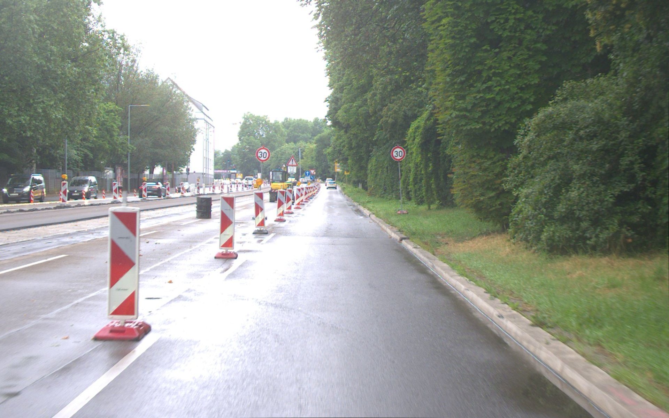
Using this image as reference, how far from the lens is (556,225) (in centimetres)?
2023

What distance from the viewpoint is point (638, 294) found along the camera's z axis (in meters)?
13.9

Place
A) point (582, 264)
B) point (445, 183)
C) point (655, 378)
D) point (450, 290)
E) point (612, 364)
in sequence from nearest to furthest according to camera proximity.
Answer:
point (655, 378) < point (612, 364) < point (450, 290) < point (582, 264) < point (445, 183)

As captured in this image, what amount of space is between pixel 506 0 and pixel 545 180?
4.17 metres

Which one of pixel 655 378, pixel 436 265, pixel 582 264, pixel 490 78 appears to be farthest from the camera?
pixel 490 78

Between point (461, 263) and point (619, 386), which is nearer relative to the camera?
point (619, 386)

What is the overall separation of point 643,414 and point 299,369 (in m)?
3.02

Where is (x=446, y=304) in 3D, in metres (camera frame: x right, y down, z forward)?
(1.40, 1.21, 14.61)

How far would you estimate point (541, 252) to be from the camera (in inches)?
782

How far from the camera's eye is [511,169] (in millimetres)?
25726

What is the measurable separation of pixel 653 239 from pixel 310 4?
91.5 feet

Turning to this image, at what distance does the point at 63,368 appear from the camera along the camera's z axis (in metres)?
8.99

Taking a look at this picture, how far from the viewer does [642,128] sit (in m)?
19.6

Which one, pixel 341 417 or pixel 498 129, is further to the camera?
pixel 498 129

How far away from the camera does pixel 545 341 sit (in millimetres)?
10636

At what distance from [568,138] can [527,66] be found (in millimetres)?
4447

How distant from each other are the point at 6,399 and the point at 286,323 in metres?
4.91

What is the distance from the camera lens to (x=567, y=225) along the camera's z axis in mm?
20032

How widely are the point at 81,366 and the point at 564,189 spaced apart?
12.8m

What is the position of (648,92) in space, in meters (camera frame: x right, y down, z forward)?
(5.24, -1.86, 19.82)

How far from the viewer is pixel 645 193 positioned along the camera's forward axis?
67.7 feet

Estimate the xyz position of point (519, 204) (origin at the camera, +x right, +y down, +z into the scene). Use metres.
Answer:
(4.03, 0.00, 25.73)

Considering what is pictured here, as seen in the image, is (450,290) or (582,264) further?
(582,264)
